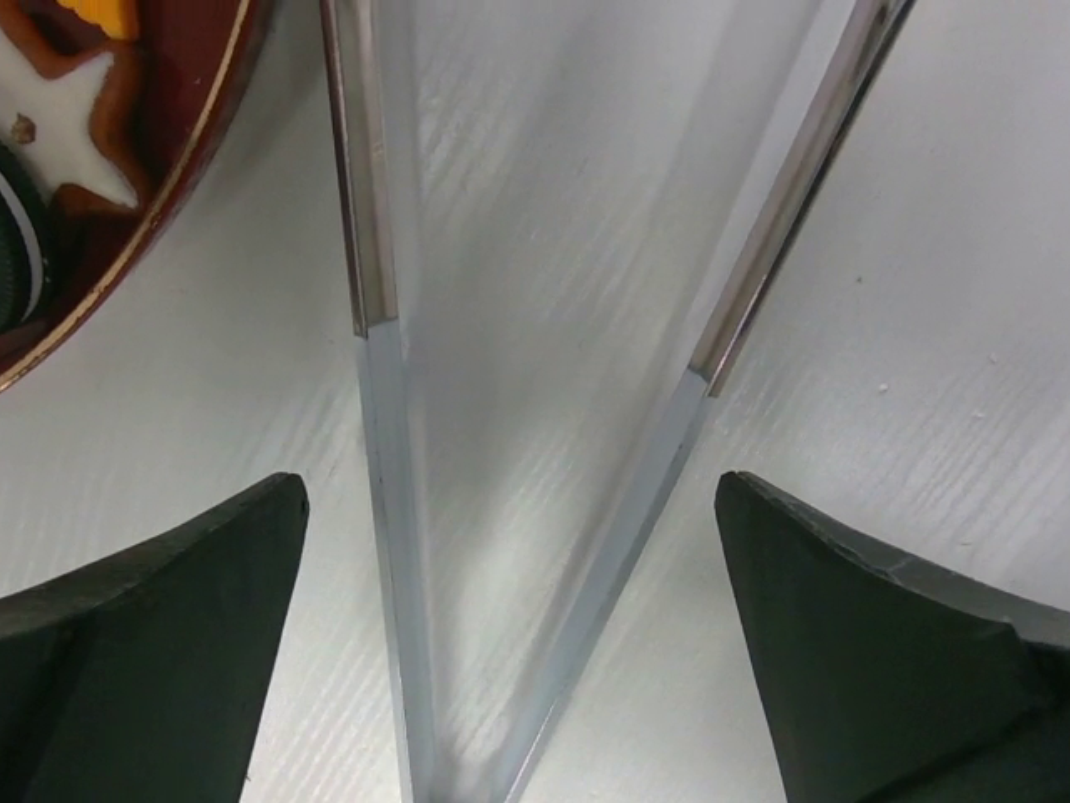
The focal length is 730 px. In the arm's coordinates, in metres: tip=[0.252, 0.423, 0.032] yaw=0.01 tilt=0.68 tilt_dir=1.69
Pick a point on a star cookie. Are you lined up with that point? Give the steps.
Star cookie: pixel (54, 99)
Going straight down, the gripper lands at: (517, 457)
Offset right in the image ≈ -0.090 m
Offset up in the image ≈ 0.077 m
Image right, in the arm's axes = (cos(yaw), sin(yaw)) = (cos(0.01), sin(0.01)) = (1.000, 0.010)
Image up, in the arm's axes = (-sin(yaw), cos(yaw)) = (-0.010, 1.000)
Move = offset right × image right + offset up × image up = -0.090 × (1.000, 0.010) + 0.077 × (-0.010, 1.000) = (-0.091, 0.076) m
Target = tip + move = (0.252, 0.423) + (-0.091, 0.076) = (0.161, 0.499) m
Distance to move = √((-0.091)² + 0.076²) = 0.119 m
Lined up (within 0.02 m)? 0.119 ≥ 0.02, so no
